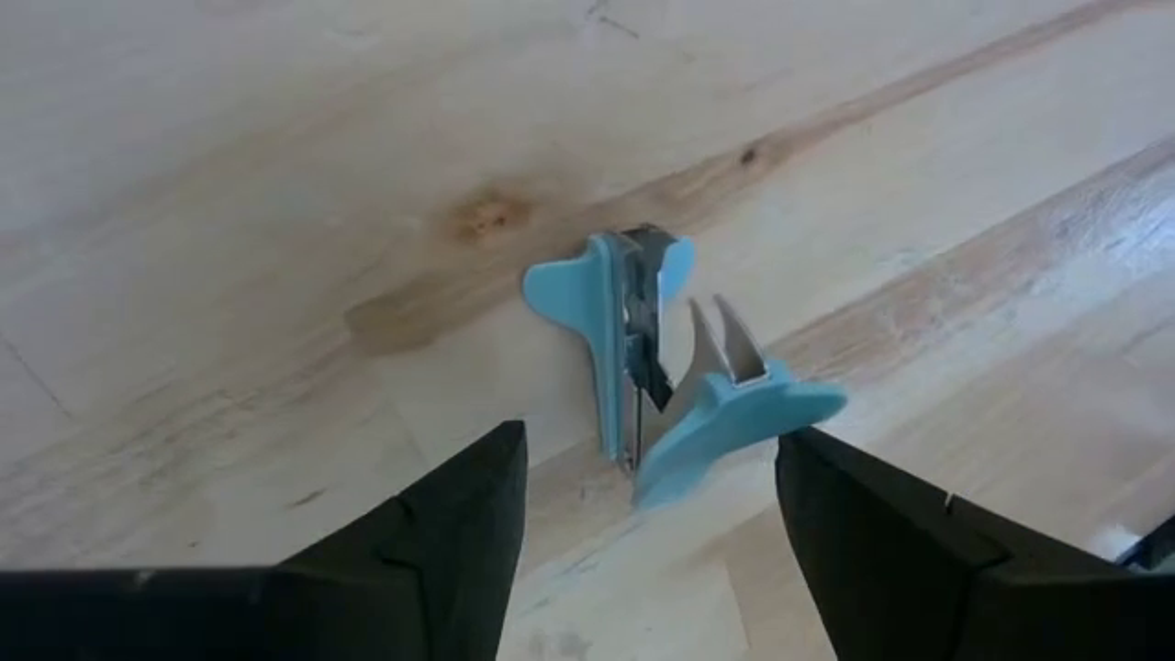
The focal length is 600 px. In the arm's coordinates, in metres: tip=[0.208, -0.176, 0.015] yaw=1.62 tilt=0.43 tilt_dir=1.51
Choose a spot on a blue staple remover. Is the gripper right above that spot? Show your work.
Blue staple remover: at (647, 368)
Spot straight below the gripper: (647, 440)
Offset right in the picture ~ 0.006 m
Offset up in the picture ~ 0.008 m
Picture right, in the arm's axes = (cos(yaw), sin(yaw)) = (cos(1.62), sin(1.62)) = (-0.049, 0.999)
Picture up, in the arm's axes = (-sin(yaw), cos(yaw)) = (-0.999, -0.049)
Move = offset right * picture right + offset up * picture up = 0.006 * (-0.049, 0.999) + 0.008 * (-0.999, -0.049) = (-0.008, 0.006) m
New position = tip + move = (0.208, -0.176) + (-0.008, 0.006) = (0.200, -0.170) m
Length of the move = sqrt((-0.008)**2 + 0.006**2) = 0.010 m
Lined up (within 0.02 m)? 0.010 < 0.02, so yes
